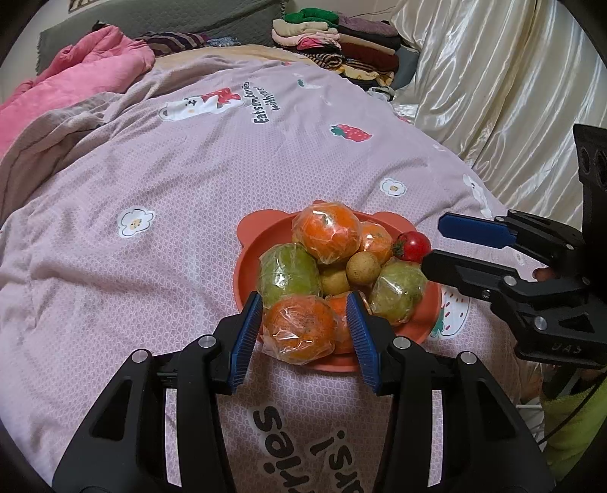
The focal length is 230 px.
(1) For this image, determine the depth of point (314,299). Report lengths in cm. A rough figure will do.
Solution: 12 centimeters.
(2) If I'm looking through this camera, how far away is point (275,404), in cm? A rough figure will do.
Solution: 12 centimeters.
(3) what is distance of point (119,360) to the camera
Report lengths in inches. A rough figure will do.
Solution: 4 inches.
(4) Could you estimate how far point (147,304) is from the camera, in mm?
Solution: 130 millimeters.
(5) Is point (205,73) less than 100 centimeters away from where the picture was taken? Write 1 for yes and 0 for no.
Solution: 1
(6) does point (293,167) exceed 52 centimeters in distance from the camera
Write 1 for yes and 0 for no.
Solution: 0
